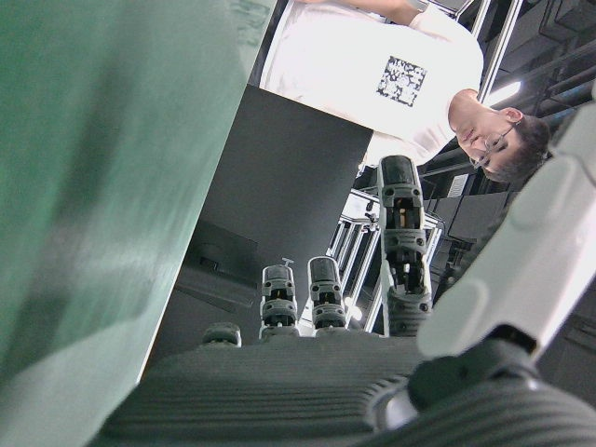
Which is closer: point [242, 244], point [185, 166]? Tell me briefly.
Checking point [242, 244] against point [185, 166], the one with less depth is point [185, 166].

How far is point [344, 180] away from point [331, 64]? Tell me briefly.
distance from point [344, 180] to point [331, 64] is roughly 55.7 centimeters

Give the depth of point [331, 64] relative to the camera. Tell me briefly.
Measured from the camera, point [331, 64] is 107.2 centimeters away.

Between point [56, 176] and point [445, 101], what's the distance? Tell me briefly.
The real-world distance between point [56, 176] and point [445, 101] is approximately 120.0 centimeters.

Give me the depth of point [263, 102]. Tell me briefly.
Point [263, 102] sits 62.7 centimeters from the camera.

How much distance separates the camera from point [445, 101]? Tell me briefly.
The depth of point [445, 101] is 114.6 centimeters.

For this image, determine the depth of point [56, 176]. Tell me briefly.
In this image, the depth of point [56, 176] is roughly 7.5 centimeters.

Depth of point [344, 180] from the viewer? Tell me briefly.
Point [344, 180] is at a depth of 62.7 centimeters.

